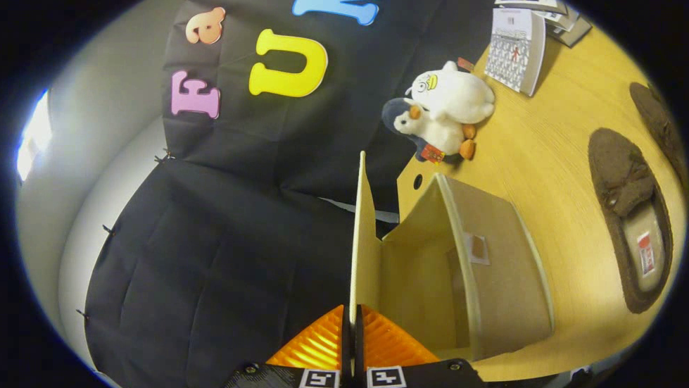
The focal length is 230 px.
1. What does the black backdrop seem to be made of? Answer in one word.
Fabric
2. Checking: how far is the box near 500,270 from my camera right now?
Estimated at 18.6 cm.
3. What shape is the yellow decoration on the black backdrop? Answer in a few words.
The letter U
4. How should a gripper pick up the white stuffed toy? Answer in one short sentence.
Squeeze its soft body gently and lift it slowly.
